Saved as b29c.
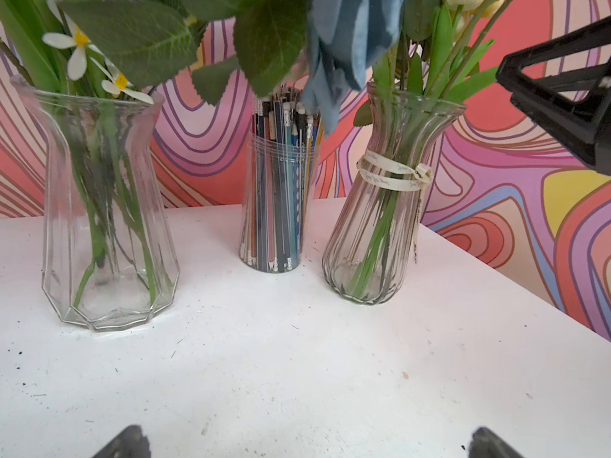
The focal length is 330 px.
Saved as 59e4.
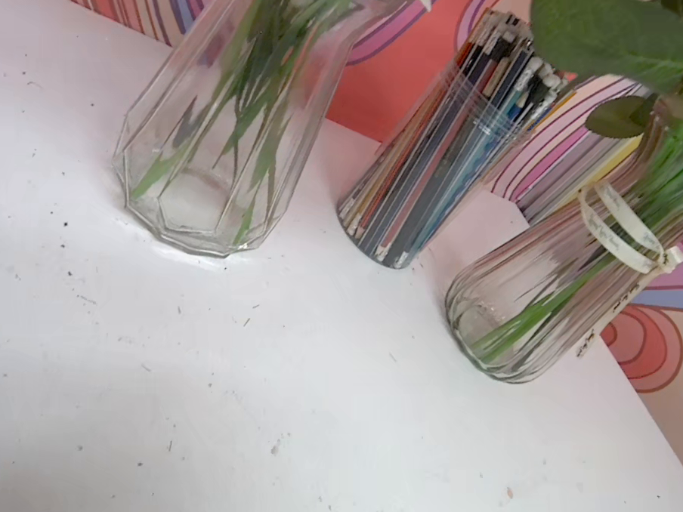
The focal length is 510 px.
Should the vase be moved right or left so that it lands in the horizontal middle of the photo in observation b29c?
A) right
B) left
A
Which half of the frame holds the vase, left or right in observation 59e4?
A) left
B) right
A
